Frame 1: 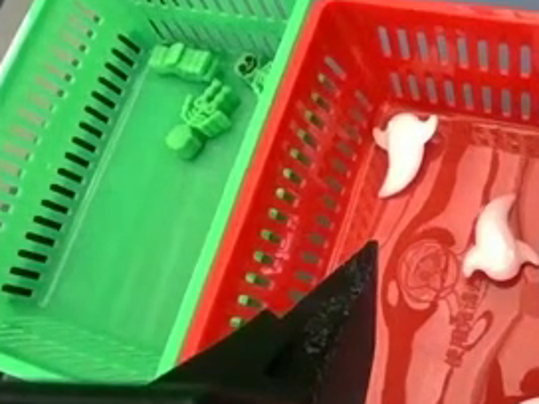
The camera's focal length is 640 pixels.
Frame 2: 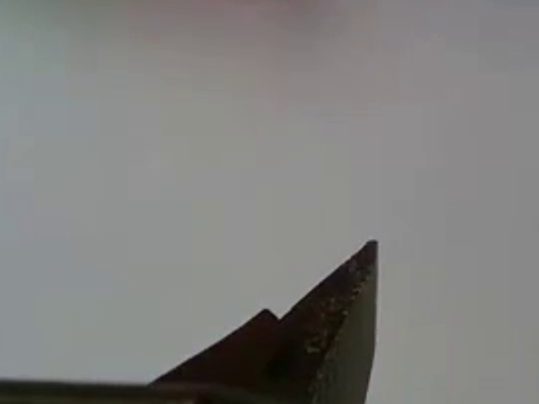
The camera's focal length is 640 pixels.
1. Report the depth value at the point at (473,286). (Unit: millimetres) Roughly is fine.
244
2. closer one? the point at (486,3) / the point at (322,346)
point at (322,346)
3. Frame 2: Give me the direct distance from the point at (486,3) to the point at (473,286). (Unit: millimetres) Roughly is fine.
111
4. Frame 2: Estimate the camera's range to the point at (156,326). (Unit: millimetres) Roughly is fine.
288
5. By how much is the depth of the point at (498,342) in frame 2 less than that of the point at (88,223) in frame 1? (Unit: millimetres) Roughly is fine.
41
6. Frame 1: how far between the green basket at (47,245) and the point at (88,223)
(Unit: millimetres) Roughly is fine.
17
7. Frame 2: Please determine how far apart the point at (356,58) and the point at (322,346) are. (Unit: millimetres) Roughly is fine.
202
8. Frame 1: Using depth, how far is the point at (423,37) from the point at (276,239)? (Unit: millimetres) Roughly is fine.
82
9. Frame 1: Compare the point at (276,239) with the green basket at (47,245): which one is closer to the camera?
point at (276,239)
